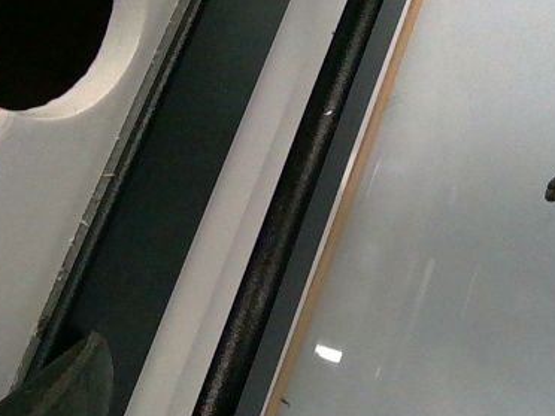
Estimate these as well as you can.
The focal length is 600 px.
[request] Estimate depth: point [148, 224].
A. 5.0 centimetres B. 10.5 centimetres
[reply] B
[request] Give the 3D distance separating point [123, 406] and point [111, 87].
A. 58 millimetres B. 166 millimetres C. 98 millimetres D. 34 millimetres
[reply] A
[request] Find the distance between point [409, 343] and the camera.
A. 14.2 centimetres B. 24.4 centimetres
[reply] B
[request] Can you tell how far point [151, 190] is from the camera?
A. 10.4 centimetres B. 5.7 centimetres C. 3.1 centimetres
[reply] A
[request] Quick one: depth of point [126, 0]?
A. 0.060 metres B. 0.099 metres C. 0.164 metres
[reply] B
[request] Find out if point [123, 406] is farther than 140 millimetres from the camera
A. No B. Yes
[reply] A
